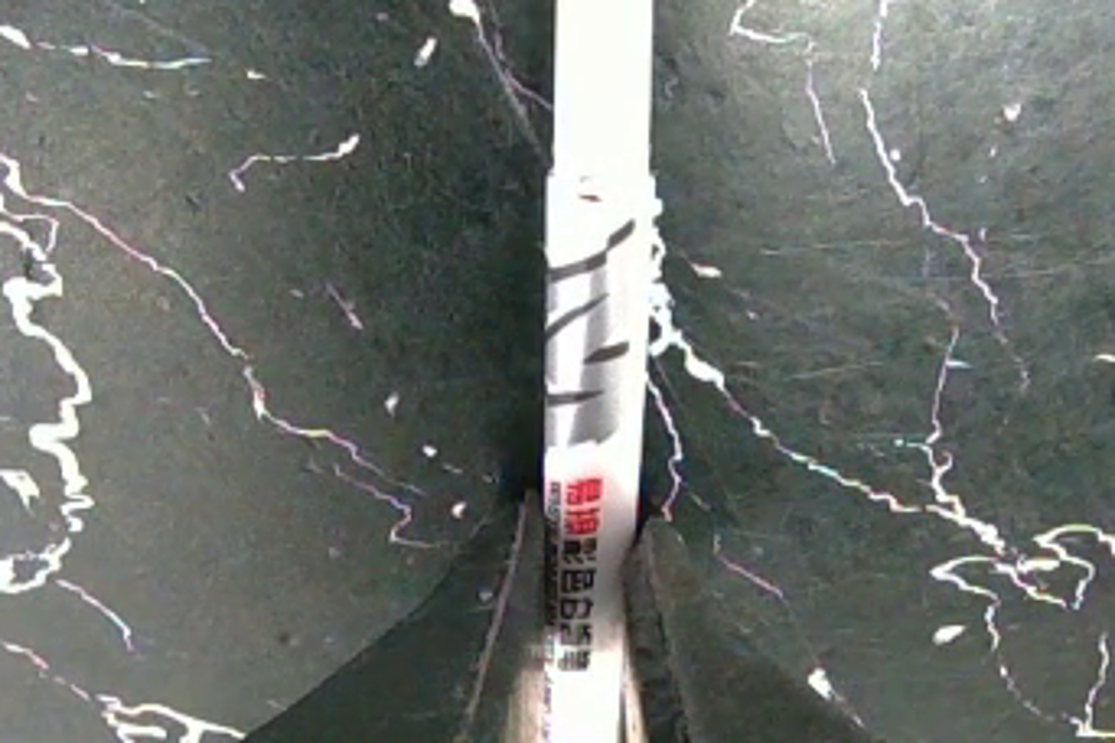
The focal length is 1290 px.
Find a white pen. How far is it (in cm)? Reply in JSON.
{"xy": [598, 210], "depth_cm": 12.2}
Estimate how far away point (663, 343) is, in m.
0.135
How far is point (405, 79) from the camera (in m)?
0.116
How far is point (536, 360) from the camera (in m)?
0.135
